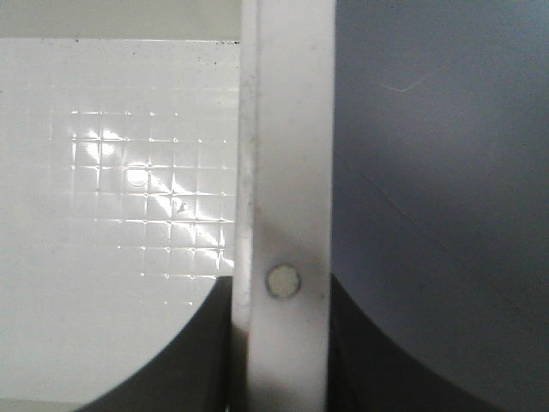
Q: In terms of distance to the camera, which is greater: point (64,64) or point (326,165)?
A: point (64,64)
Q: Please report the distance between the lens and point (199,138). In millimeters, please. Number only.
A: 296
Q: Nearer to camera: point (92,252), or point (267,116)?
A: point (267,116)
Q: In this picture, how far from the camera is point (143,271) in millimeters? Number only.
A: 295
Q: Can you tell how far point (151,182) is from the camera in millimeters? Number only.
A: 297
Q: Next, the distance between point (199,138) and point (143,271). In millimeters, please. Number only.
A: 101
